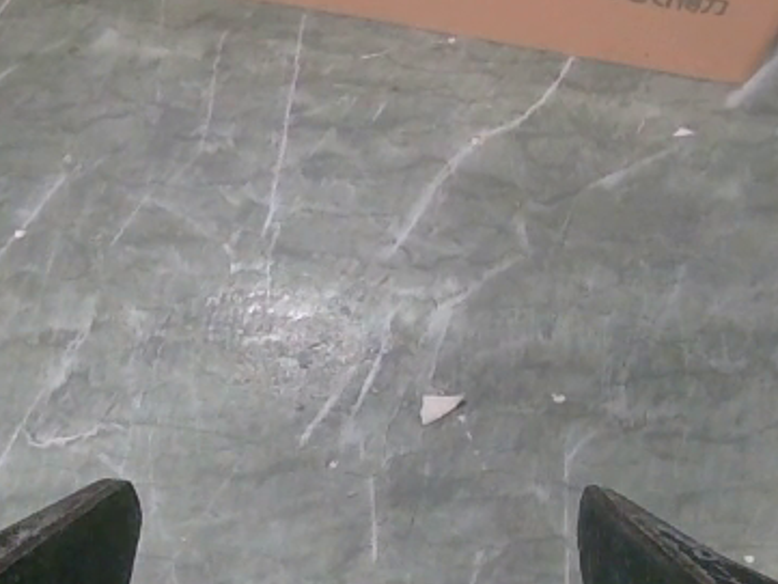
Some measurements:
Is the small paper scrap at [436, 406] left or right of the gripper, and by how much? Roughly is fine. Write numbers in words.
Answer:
Right: one centimetre
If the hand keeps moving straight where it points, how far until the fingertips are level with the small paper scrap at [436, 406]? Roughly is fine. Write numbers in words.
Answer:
Six centimetres
